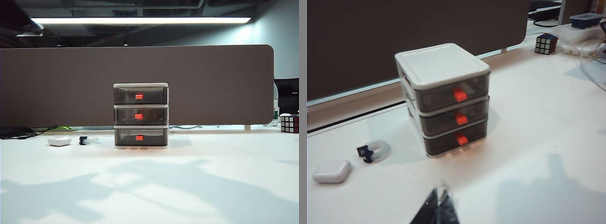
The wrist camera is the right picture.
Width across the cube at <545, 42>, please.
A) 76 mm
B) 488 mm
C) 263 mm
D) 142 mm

A)

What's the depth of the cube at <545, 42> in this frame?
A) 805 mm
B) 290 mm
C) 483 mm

A)

